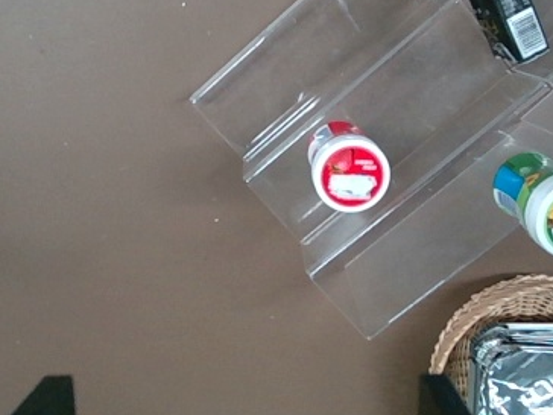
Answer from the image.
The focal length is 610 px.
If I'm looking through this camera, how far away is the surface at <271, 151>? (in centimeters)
~56.4 centimeters

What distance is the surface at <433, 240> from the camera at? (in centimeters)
~55.5 centimeters

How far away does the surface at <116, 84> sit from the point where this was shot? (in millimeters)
~565 millimeters

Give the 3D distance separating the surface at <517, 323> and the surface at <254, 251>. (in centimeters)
~27.4 centimeters

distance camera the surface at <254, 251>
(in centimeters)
~61.9 centimeters

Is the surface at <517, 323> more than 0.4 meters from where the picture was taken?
yes

